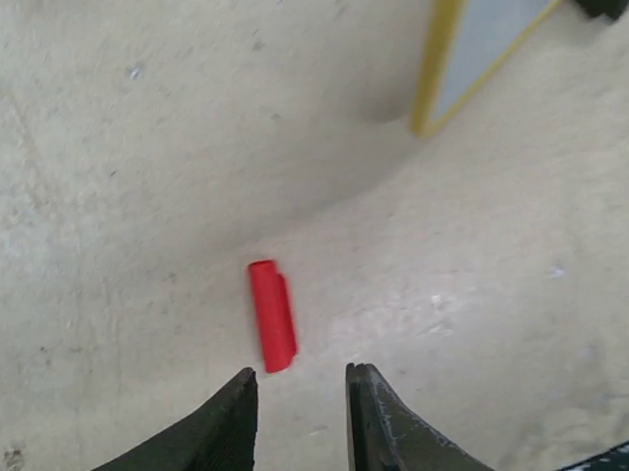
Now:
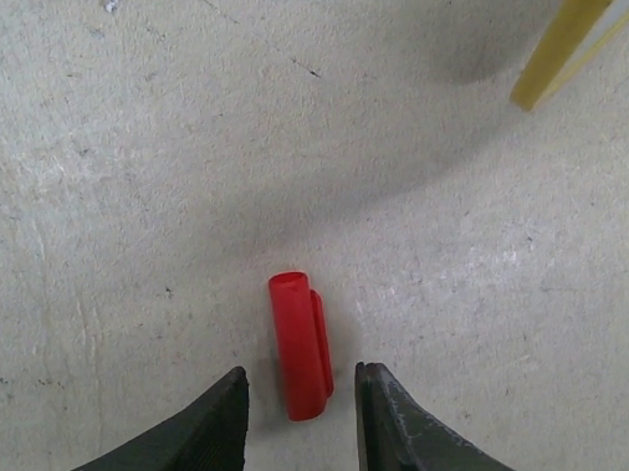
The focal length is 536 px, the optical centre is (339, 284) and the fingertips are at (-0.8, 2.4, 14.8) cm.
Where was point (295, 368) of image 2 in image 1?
[268, 335]
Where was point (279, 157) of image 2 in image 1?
[253, 176]
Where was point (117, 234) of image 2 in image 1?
[135, 233]
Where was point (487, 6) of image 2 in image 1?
[396, 72]
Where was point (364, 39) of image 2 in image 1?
[310, 93]
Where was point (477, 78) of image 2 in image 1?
[391, 119]
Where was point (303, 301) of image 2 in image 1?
[274, 282]
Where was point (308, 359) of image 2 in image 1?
[279, 328]
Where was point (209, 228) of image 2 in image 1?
[203, 228]
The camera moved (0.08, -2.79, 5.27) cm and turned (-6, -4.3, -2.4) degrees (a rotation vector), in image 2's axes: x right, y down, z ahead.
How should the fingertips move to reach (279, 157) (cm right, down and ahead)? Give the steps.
In image 1: (253, 176)
Lens distortion: small
Without the rotation = (253, 176) rotated by (6, 4.3, 2.4) degrees = (298, 115)
Disparity in y = 115 − 157 = -42 px
Pixels from centre = 115 − 284 = -169 px
Depth = (focal length × move down − pixels from centre × move ahead) ÷ disparity = (536 × (-2.79) − (-169) × 5.27) ÷ (-42) = (-1495.44 − (-890.63)) ÷ (-42) = -604.81 ÷ (-42) = 14.4 cm
Right of the camera = (x − centre x) × depth ÷ focal length = (279 − 339) × 14.4 ÷ 536 = -1.6 cm
Down from the camera = (y − centre y) × depth ÷ focal length = (157 − 284) × 14.4 ÷ 536 = -3.4 cm
Offset = (right, down, depth) − fingertips = (-1.6, -3.4, 14.4) − (-0.8, 2.4, 14.8) = (-0.8, -5.8, -0.4) cm
Is that point where the fingertips would close? no
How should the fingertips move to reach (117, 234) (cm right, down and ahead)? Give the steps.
In image 1: (135, 233)
Lens distortion: small
Without the rotation = (135, 233) rotated by (6, 4.3, 2.4) degrees = (180, 170)
Disparity in y = 170 − 234 = -64 px
Pixels from centre = 170 − 284 = -114 px
Depth = (focal length × move down − pixels from centre × move ahead) ÷ disparity = (536 × (-2.79) − (-114) × 5.27) ÷ (-64) = (-1495.44 − (-600.78)) ÷ (-64) = -894.66 ÷ (-64) = 14.0 cm
Right of the camera = (x − centre x) × depth ÷ focal length = (117 − 339) × 14.0 ÷ 536 = -5.8 cm
Down from the camera = (y − centre y) × depth ÷ focal length = (234 − 284) × 14.0 ÷ 536 = -1.3 cm
Offset = (right, down, depth) − fingertips = (-5.8, -1.3, 14.0) − (-0.8, 2.4, 14.8) = (-5.0, -3.7, -0.8) cm
Is that point where the fingertips would close? no
